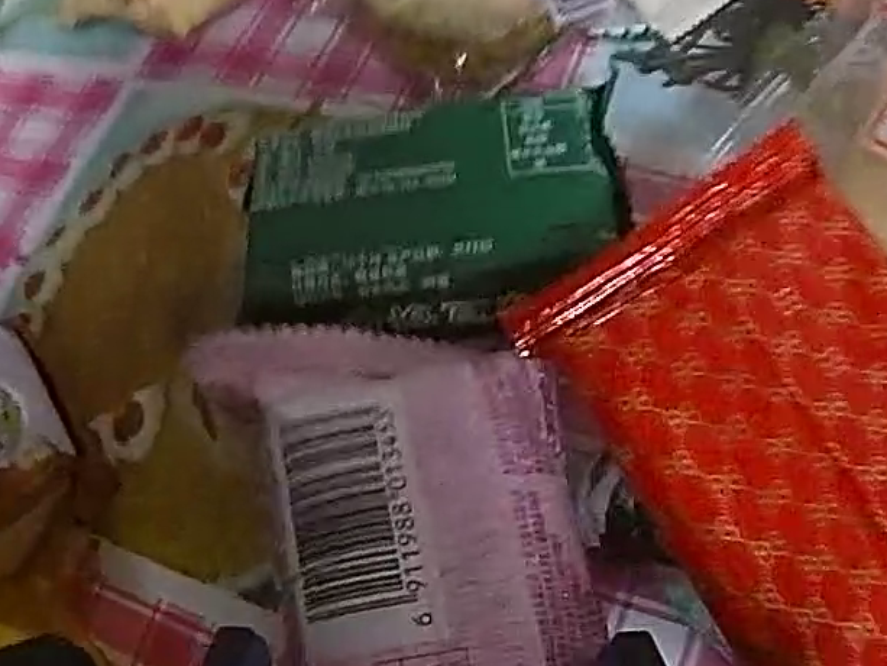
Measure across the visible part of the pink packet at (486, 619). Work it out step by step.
True size ≈ 4.3 cm
Edge pixels: (292, 655), (597, 600)
Size in the image = √((597 - 292)² + (655 - 600)²) = 310 px
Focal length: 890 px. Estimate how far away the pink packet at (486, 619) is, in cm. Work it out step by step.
Depth = focal length × true size / size in the image = 890 × 4.3 / 310 = 12.3 cm
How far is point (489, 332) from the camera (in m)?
0.16
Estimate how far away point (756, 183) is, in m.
0.13
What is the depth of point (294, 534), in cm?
12.4
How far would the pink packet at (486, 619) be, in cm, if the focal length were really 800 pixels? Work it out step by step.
Depth = focal length × true size / size in the image = 800 × 4.3 / 310 = 11.1 cm
